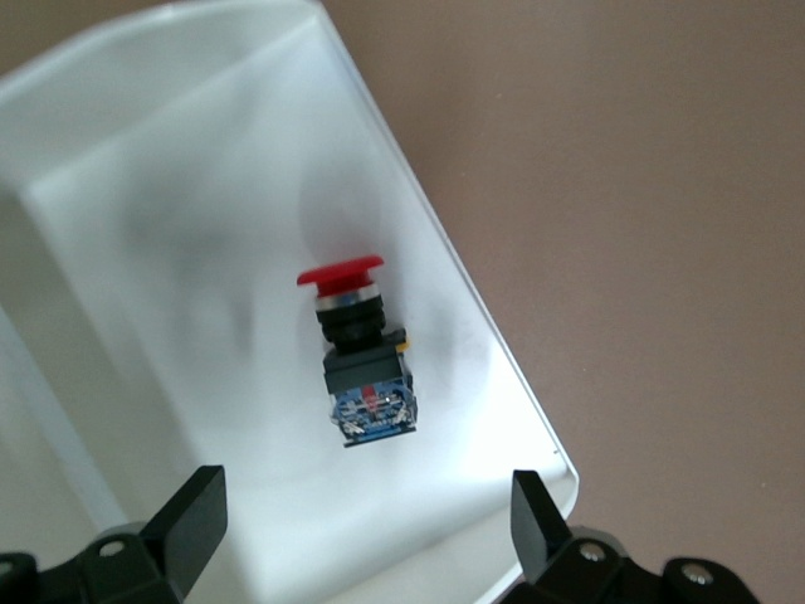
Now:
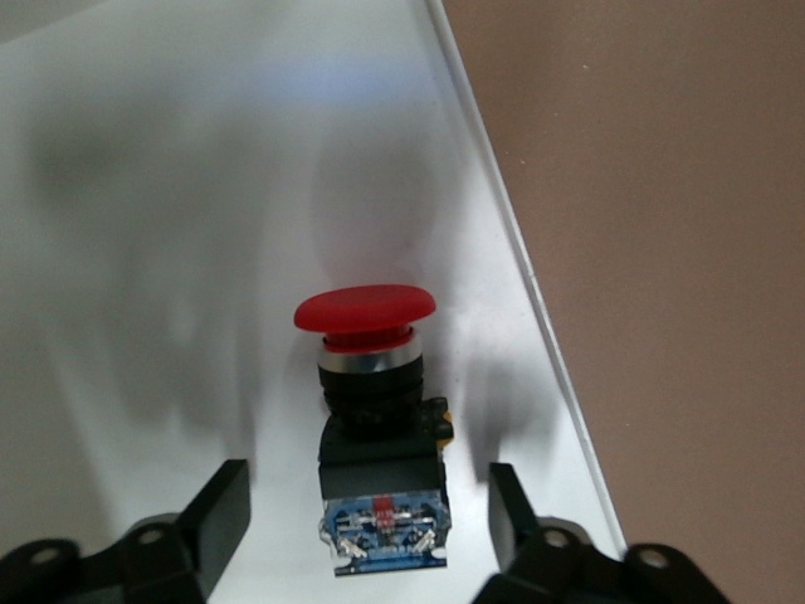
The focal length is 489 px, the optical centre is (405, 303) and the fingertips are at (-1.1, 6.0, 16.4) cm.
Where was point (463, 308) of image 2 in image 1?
[408, 272]
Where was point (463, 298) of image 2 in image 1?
[407, 266]
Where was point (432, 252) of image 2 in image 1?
[382, 236]
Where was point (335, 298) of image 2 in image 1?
[320, 267]
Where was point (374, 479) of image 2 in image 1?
[360, 376]
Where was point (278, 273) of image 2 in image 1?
[283, 263]
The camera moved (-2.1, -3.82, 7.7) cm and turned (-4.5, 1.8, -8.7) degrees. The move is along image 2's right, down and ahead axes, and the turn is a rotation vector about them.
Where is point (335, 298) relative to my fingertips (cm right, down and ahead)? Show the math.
In image 1: (320, 267)
Lens distortion: small
Without the rotation = (320, 267) rotated by (4.5, -1.8, 8.7) degrees = (313, 214)
Disparity in y = 214 − 298 = -84 px
Pixels from centre = 214 − 303 = -89 px
Depth = (focal length × move down − pixels from centre × move ahead) ÷ disparity = (489 × (-3.82) − (-89) × 7.7) ÷ (-84) = (-1867.98 − (-685.3)) ÷ (-84) = -1182.68 ÷ (-84) = 14.1 cm
Right of the camera = (x − centre x) × depth ÷ focal length = (335 − 405) × 14.1 ÷ 489 = -2.0 cm
Down from the camera = (y − centre y) × depth ÷ focal length = (298 − 303) × 14.1 ÷ 489 = -0.1 cm
From the fingertips = (right, down, depth) − fingertips = (-2.0, -0.1, 14.1) − (-1.1, 6.0, 16.4) = (-0.9, -6.1, -2.3) cm
Is that point where the fingertips would close? no
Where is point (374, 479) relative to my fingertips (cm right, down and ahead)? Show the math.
In image 1: (360, 376)
Lens distortion: small
Without the rotation = (360, 376) rotated by (4.5, -1.8, 8.7) degrees = (337, 329)
Disparity in y = 329 − 479 = -150 px
Pixels from centre = 329 − 303 = 26 px
Depth = (focal length × move down − pixels from centre × move ahead) ÷ disparity = (489 × (-3.82) − 26 × 7.7) ÷ (-150) = (-1867.98 − 200.2) ÷ (-150) = -2068.18 ÷ (-150) = 13.8 cm
Right of the camera = (x − centre x) × depth ÷ focal length = (374 − 405) × 13.8 ÷ 489 = -0.9 cm
Down from the camera = (y − centre y) × depth ÷ focal length = (479 − 303) × 13.8 ÷ 489 = 5.0 cm
From the fingertips = (right, down, depth) − fingertips = (-0.9, 5.0, 13.8) − (-1.1, 6.0, 16.4) = (0.2, -1.0, -2.6) cm
Is that point where the fingertips would close? maybe
